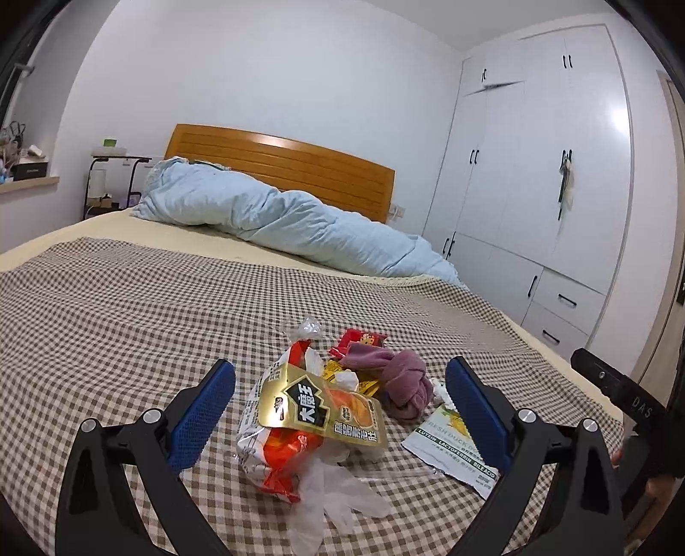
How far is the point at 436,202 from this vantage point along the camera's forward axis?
6.976ft

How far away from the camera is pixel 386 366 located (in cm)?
31.5

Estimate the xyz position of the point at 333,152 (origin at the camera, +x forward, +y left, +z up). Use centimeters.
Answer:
(178.7, 4.1, 101.2)

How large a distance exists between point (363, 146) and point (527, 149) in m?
1.242

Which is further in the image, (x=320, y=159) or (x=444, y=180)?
(x=444, y=180)

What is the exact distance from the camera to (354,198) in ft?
6.354

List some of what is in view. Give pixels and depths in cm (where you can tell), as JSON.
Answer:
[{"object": "wooden headboard", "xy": [300, 167], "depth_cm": 175.7}, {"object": "checked bedspread", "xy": [129, 300], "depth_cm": 35.3}, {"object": "rolled pale-blue duvet", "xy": [278, 227], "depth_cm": 88.6}, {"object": "clear plastic glove", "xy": [338, 501]}]

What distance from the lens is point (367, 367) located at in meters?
0.323

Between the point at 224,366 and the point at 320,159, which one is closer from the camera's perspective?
the point at 224,366

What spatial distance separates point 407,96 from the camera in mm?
1792

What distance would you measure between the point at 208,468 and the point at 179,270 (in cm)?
49.4

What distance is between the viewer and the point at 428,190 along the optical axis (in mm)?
2147

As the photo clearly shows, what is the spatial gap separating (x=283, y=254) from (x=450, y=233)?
150.0 cm

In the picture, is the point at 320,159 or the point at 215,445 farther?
the point at 320,159

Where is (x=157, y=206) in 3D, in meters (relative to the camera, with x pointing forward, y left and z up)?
(0.923, 0.799, 0.359)

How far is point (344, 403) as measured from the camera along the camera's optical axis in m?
0.215

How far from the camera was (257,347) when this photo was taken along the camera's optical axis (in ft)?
1.210

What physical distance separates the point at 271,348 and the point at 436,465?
27.6 centimetres
